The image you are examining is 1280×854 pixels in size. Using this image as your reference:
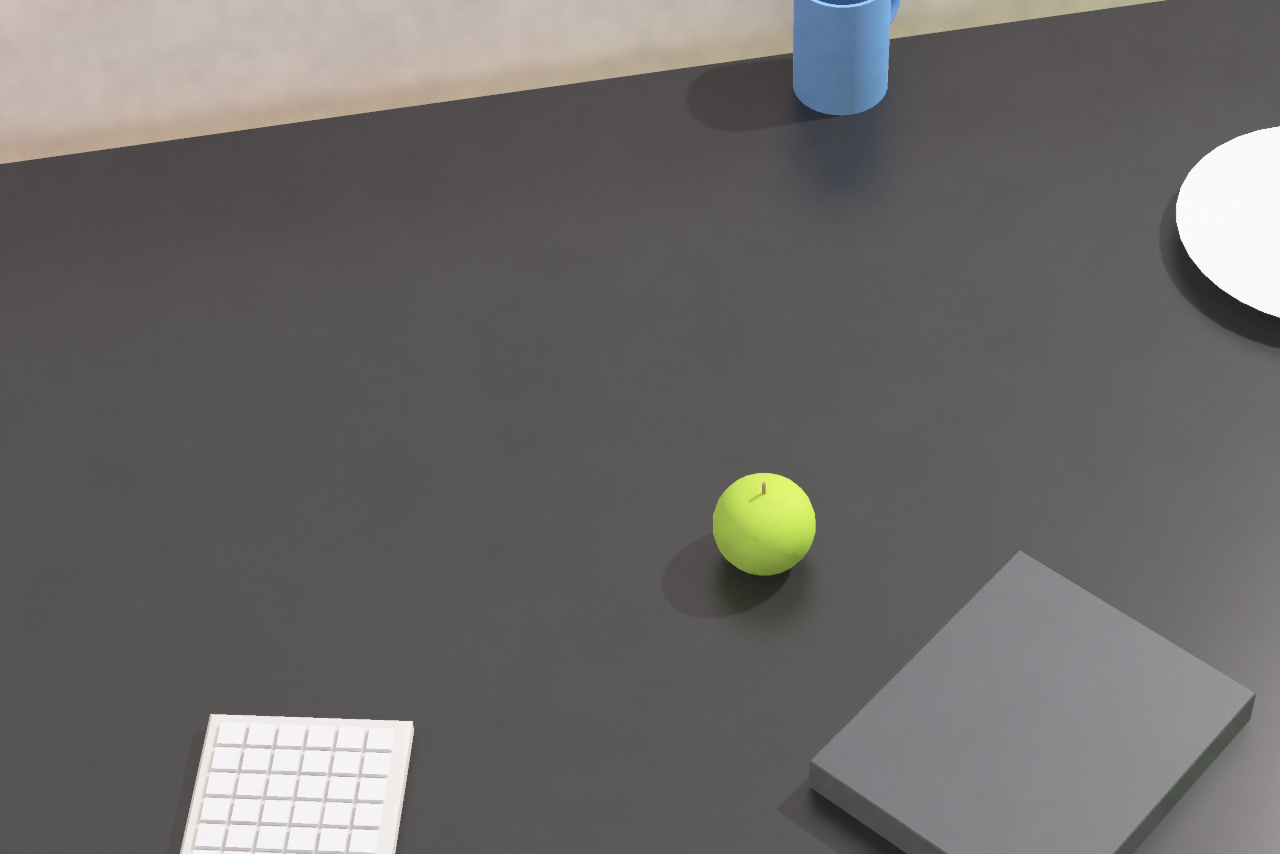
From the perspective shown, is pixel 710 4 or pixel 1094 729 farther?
pixel 710 4

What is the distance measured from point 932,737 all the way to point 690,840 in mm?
162

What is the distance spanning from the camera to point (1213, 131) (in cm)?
204.0

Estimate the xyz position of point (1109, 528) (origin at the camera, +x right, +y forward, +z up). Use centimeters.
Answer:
(31.5, 178.0, -6.8)

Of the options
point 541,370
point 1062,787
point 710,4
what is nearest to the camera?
point 1062,787

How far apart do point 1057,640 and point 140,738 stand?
58.7cm

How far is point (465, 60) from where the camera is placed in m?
2.122

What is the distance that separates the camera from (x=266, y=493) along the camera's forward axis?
1.830 metres

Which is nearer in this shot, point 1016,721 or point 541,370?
point 1016,721

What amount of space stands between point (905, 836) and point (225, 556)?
0.505 meters

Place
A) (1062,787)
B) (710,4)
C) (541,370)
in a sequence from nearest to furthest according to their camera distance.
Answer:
(1062,787), (541,370), (710,4)

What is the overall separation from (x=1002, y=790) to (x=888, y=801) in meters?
0.070

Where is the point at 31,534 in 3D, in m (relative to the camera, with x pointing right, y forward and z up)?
(-0.415, 1.813, -0.073)

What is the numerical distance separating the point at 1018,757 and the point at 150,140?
35.83 inches

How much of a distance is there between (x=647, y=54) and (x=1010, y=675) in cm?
70.2

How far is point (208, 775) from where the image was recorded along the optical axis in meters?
1.657

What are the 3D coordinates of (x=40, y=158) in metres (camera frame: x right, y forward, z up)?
(-0.467, 2.070, 0.209)

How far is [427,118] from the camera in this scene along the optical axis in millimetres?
2084

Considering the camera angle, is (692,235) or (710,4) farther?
(710,4)

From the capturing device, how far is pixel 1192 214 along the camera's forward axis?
1.955 meters

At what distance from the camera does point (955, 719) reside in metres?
1.646

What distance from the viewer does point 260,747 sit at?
167.0 cm

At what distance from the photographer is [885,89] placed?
2079 mm
